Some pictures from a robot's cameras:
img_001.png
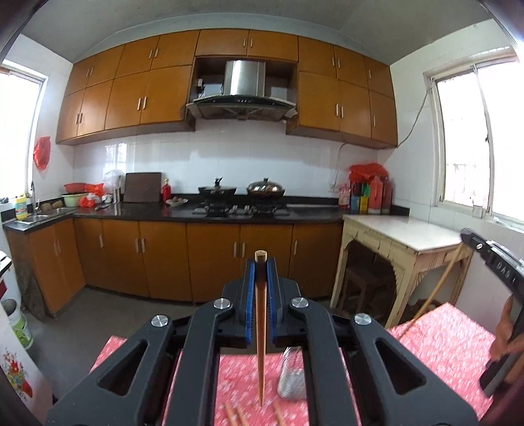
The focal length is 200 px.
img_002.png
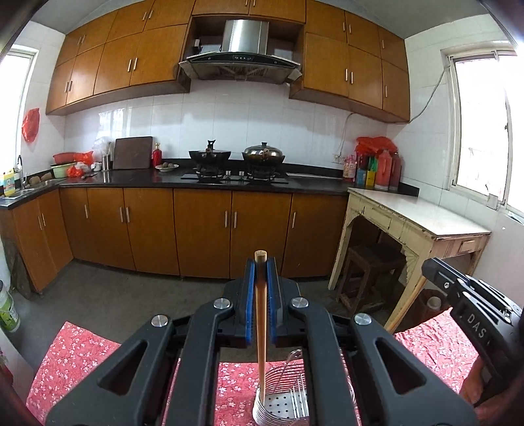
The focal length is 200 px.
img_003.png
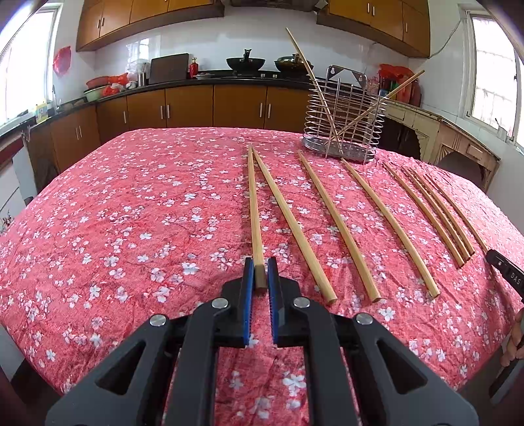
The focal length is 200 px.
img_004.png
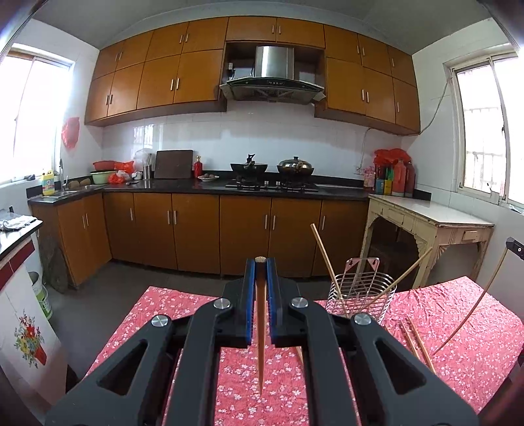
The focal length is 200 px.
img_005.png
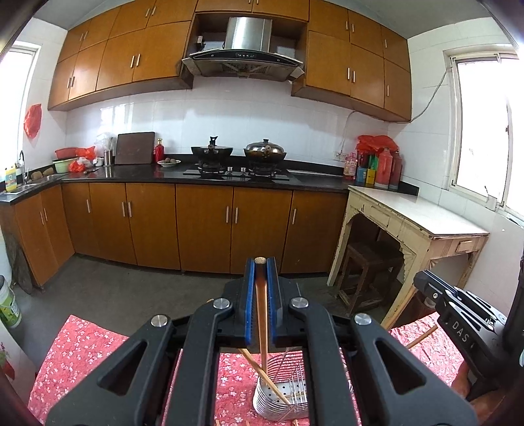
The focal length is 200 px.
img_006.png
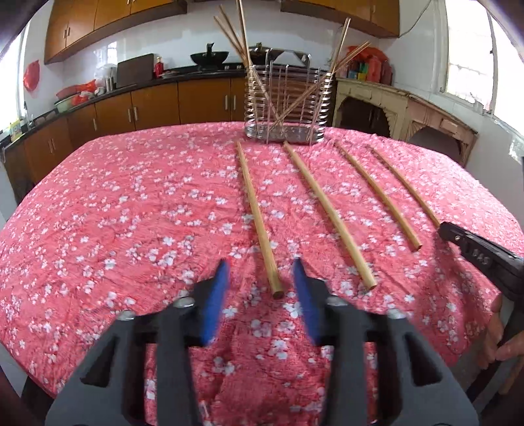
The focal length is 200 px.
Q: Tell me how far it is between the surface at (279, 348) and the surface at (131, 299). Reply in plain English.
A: roughly 9 cm
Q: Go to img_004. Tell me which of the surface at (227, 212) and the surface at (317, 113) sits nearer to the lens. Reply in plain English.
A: The surface at (227, 212) is nearer.
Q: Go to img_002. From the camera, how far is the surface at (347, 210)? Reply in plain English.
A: Somewhere near 126 cm.
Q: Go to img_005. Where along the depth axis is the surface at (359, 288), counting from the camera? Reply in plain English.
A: 107 cm from the camera.
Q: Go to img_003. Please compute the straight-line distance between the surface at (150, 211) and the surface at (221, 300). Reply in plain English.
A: 14 cm
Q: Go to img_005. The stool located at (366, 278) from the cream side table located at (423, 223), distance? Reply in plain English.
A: About 52 cm.
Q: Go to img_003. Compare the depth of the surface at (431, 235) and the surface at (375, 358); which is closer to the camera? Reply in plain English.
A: Going with the surface at (375, 358).
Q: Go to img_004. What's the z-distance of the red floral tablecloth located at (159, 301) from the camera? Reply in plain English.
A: Around 42 cm.
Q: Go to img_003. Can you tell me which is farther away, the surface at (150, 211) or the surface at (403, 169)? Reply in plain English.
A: That would be the surface at (403, 169).
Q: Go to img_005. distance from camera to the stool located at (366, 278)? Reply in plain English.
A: Roughly 102 cm from the viewpoint.
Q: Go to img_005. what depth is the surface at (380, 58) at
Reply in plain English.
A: About 114 cm from the camera.
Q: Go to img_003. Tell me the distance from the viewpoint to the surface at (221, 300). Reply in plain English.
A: The depth is 7 cm.
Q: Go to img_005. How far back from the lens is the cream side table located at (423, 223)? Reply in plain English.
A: It's 63 cm away.
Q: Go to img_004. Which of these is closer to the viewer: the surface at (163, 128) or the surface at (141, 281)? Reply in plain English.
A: Should be the surface at (141, 281).
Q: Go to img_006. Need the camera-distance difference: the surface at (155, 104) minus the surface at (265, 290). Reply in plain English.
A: It's 102 cm deeper.
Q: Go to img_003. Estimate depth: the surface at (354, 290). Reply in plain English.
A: 12 cm or so.
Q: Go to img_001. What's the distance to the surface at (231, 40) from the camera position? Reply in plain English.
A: It's about 126 cm away.
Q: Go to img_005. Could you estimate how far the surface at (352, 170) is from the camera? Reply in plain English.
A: It's roughly 172 cm from the lens.
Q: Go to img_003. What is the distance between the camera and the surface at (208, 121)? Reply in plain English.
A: The surface at (208, 121) sits about 132 cm away.
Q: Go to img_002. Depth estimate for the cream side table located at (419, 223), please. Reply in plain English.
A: Close to 64 cm.
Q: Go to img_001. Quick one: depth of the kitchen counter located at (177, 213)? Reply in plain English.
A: Its depth is about 139 cm.
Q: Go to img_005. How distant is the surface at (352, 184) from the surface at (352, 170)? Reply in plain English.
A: I get 27 cm.
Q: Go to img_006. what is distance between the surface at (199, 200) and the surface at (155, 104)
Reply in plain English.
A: 141 cm or so.
